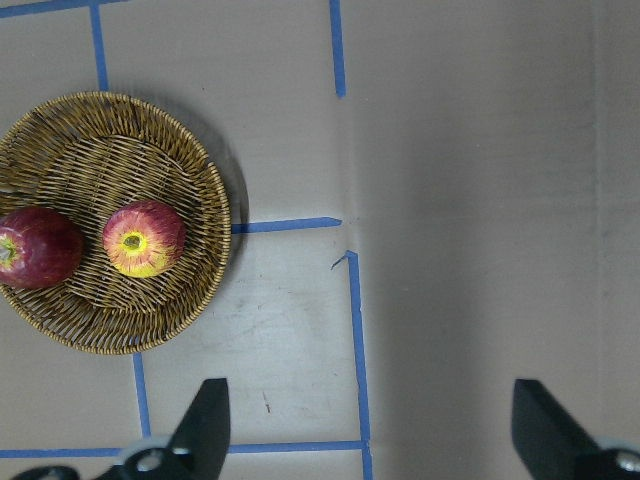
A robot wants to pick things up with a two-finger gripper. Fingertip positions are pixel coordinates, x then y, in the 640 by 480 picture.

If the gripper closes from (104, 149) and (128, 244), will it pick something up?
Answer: No

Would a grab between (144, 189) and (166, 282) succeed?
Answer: Yes

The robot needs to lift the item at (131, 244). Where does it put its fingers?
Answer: [[136, 190], [161, 283]]

